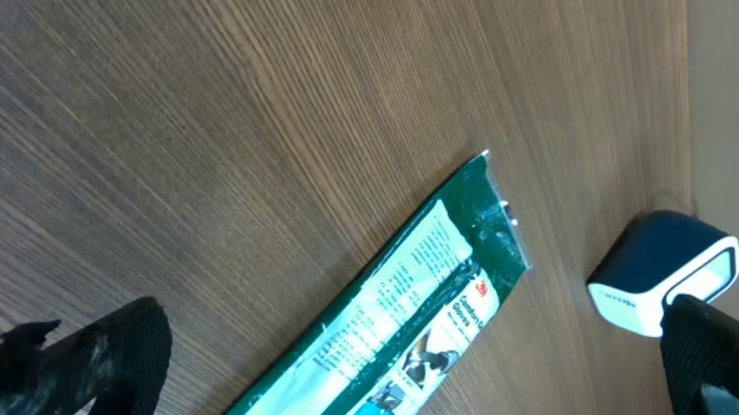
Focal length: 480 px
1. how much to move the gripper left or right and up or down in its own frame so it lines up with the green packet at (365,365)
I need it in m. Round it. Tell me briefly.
You'd move 0.03 metres to the left and 0.17 metres down.
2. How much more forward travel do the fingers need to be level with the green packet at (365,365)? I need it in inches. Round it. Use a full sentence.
Counting only the direction the gripper points, the green packet at (365,365) is ahead of the jaw tips by 5 inches.
